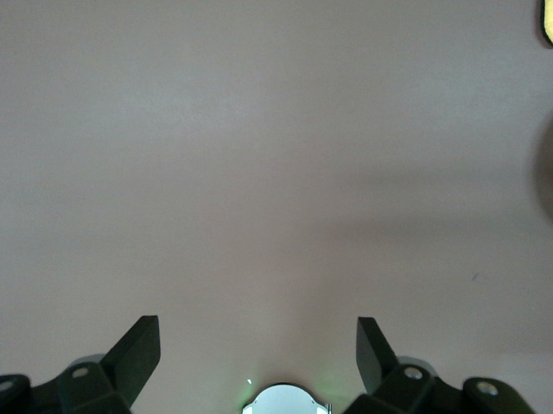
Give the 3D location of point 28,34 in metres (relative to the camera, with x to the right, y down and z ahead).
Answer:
(-0.444, -0.314, 0.590)

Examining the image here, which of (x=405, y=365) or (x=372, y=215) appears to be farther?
(x=372, y=215)

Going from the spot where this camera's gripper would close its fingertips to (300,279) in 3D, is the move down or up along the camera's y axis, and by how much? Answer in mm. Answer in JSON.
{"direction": "down", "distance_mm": 76}

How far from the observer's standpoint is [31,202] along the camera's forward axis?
659mm

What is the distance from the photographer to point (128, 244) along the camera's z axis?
0.669 metres

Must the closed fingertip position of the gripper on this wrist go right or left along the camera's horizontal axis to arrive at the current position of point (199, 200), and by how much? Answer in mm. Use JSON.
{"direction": "left", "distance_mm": 143}

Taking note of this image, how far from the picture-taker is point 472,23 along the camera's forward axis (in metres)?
0.558

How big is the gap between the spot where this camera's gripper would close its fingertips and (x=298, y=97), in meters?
0.499

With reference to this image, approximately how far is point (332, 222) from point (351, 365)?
320 mm

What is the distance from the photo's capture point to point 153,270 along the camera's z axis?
680mm

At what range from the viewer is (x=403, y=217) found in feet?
2.085

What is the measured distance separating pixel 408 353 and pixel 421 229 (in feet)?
0.884

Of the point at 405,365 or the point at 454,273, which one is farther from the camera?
the point at 454,273

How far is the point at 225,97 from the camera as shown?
598 millimetres

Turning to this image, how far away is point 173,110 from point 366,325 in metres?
0.570

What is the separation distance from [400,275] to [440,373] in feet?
0.807

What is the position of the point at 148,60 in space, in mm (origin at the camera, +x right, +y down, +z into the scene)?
(-233, -267, 591)

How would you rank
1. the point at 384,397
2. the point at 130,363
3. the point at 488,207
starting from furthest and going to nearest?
the point at 488,207 → the point at 130,363 → the point at 384,397

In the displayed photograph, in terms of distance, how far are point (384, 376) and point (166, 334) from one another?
27.15 inches

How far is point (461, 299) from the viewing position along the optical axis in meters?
0.667

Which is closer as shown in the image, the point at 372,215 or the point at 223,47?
the point at 223,47

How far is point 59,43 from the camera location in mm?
591

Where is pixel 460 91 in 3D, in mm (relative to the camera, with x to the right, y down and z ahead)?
(319, -209, 582)

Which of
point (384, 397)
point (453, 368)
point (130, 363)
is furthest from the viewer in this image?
point (453, 368)

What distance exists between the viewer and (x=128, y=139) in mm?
623

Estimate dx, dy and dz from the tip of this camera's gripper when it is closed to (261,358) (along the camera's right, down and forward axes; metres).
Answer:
(-0.028, 0.255, 0.551)

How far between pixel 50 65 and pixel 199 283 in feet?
1.604
